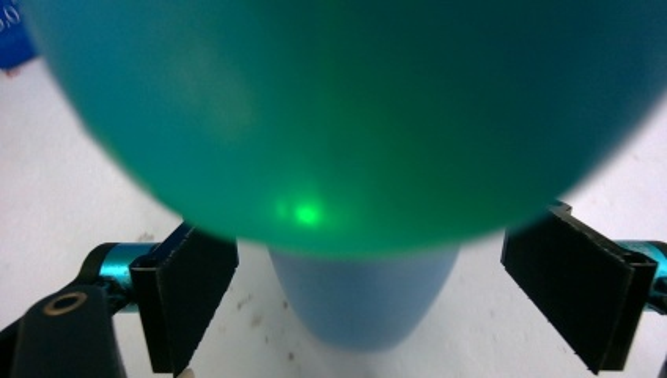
Prompt: Check: point x=535, y=273 nearer than 220 millimeters to camera? Return a boolean.
Response: True

Prompt: I want to know how far point x=222, y=285 is from the camera. I need it in millimetres. Roughly is fine.
Response: 93 millimeters.

Prompt: For this image, determine the depth of point x=49, y=117. I need it in millimetres. Roughly is fine.
Response: 219 millimeters.

